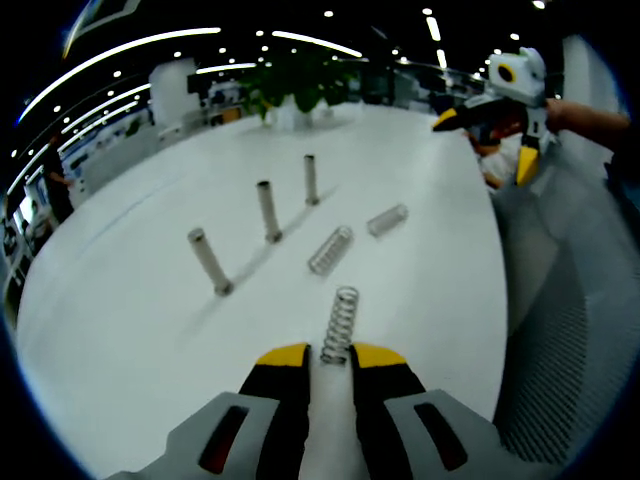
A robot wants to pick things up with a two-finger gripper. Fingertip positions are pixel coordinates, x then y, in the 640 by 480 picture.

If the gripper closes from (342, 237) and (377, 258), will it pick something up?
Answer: No

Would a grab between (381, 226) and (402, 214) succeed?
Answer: No

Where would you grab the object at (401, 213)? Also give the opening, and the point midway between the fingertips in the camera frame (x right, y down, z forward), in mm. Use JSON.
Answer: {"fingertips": [[375, 214], [401, 230]], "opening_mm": 36, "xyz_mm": [63, -23, 212]}

